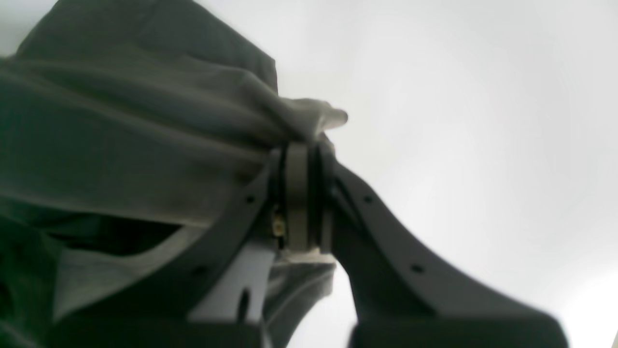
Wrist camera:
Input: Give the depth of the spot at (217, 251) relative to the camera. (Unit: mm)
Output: 63 mm.
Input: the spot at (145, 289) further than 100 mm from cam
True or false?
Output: False
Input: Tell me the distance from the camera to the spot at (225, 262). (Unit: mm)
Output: I'd say 59 mm.
